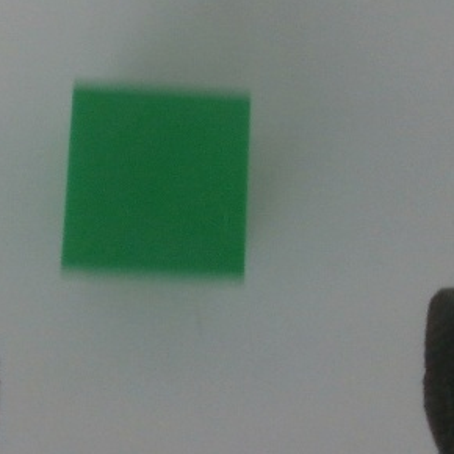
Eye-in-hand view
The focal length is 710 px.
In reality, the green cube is 0.05 m wide.
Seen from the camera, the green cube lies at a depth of 0.19 m.
